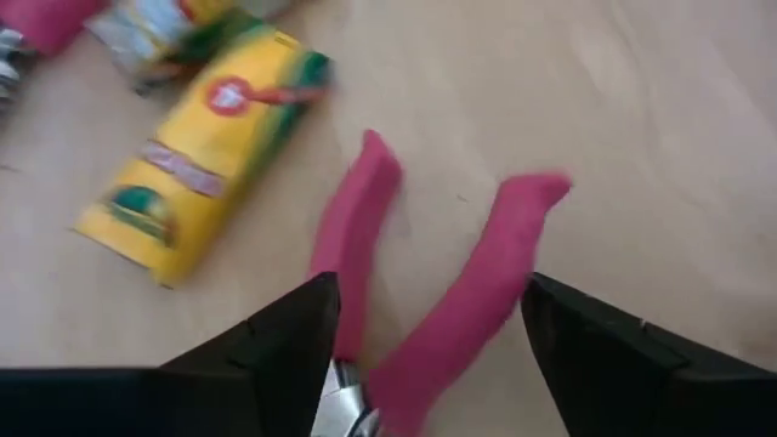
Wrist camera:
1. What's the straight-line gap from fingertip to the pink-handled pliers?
about 3.2 cm
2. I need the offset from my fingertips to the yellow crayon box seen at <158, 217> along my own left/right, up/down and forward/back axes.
left: 7.7 cm / up: 1.8 cm / forward: 0.9 cm
